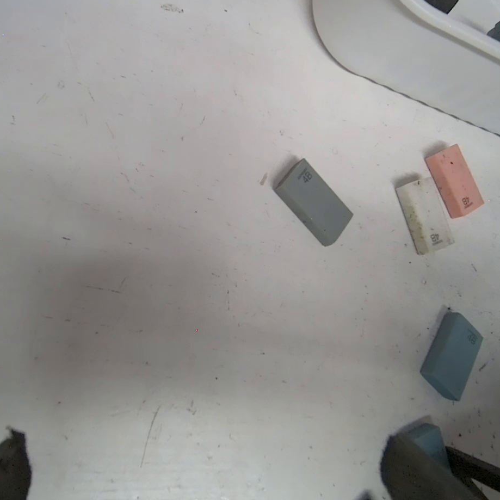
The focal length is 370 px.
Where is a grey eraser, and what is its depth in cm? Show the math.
Pixel: (302, 189)
Edge pixels: (287, 172), (340, 233)
Apparent span = √((340 - 287)² + (233 - 172)²) = 81 px
Real span ≈ 4.5 cm
Depth = focal length × real span / apparent span = 370 × 4.5 / 81 = 20.6 cm
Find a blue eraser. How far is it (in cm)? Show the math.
Pixel: (458, 341)
Edge pixels: (438, 390), (465, 319)
Apparent span = √((465 - 438)² + (390 - 319)²) = 76 px
Real span ≈ 4.6 cm
Depth = focal length × real span / apparent span = 370 × 4.6 / 76 = 22.4 cm
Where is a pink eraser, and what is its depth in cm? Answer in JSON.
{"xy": [448, 164], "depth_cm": 25.1}
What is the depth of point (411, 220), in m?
0.239
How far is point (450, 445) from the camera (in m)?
0.223
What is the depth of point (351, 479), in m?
0.198
